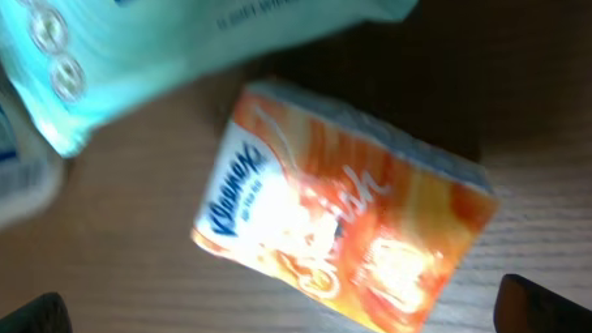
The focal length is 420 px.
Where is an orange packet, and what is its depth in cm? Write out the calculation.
Pixel: (344, 208)
Edge pixels: (220, 150), (457, 263)
Size in pixels = √((457 - 220)² + (263 - 150)²) = 263 px
True size ≈ 6.8 cm
Distance = focal length · true size / size in pixels = 420 · 6.8 / 263 = 10.9 cm
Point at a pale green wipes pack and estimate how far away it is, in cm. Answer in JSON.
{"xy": [121, 13], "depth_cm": 11.7}
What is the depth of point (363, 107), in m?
0.132
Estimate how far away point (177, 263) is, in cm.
16.8
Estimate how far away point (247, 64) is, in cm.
13.9
